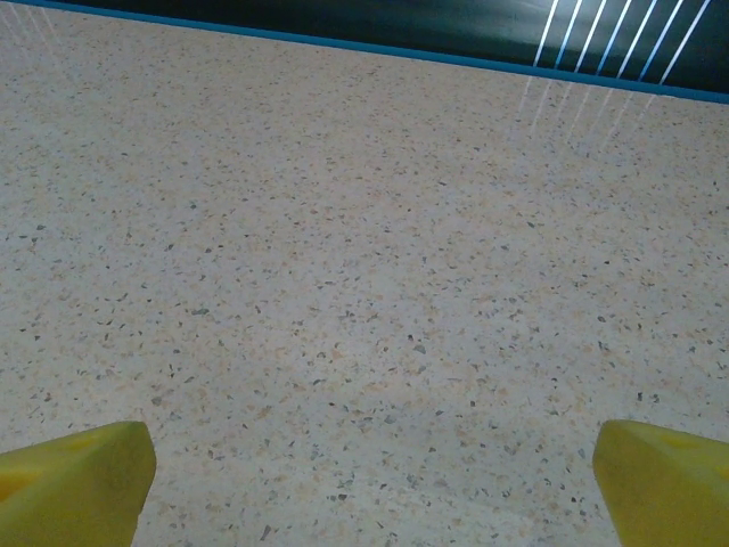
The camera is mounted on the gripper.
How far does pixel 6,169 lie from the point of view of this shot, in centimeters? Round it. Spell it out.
twenty-six centimetres
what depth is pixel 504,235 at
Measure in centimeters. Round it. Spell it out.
twenty-four centimetres
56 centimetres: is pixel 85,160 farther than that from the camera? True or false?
false
